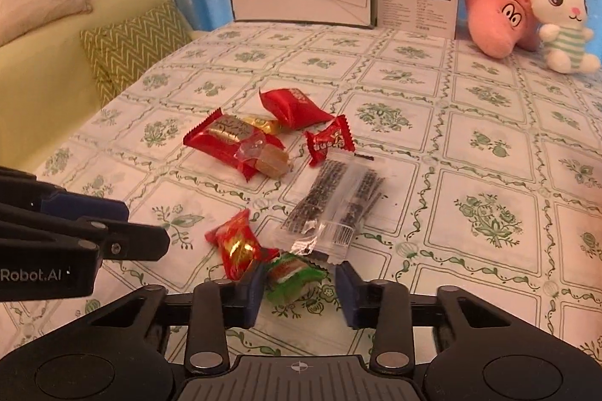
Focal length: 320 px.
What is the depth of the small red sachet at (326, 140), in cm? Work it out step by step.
Physical size ≈ 3.6 cm
Endpoints: (307, 147), (350, 132)
Size in the image = √((350 − 307)² + (147 − 132)²) = 46 px
Depth = focal length × physical size ÷ size in the image = 320 × 3.6 ÷ 46 = 25.0 cm
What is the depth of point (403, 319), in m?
0.073
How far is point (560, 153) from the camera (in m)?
0.226
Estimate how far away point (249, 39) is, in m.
0.463
